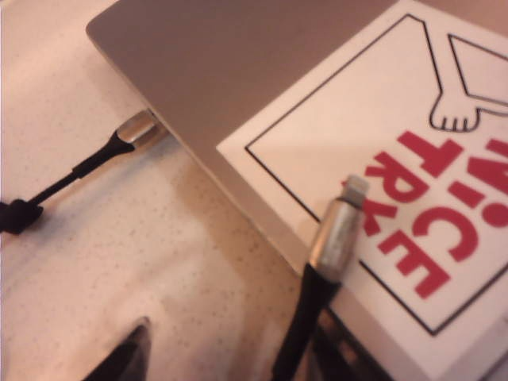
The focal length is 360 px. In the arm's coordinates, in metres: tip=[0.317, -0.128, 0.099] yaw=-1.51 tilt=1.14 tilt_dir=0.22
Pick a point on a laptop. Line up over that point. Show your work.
Laptop: pixel (231, 71)
Spot straight below the gripper: (250, 350)
Offset right in the image ≈ -0.001 m
Offset up in the image ≈ 0.098 m
Image right, in the arm's axes = (cos(yaw), sin(yaw)) = (cos(-1.51), sin(-1.51)) = (0.061, -0.998)
Image up, in the arm's axes = (-sin(yaw), cos(yaw)) = (0.998, 0.061)
Move = offset right × image right + offset up × image up = -0.001 × (0.061, -0.998) + 0.098 × (0.998, 0.061) = (0.098, 0.007) m
Target = tip + move = (0.317, -0.128) + (0.098, 0.007) = (0.415, -0.121) m
Length of the move = √(0.098² + 0.007²) = 0.098 m
Lined up already (within 0.02 m)? 0.098 ≥ 0.02, so no
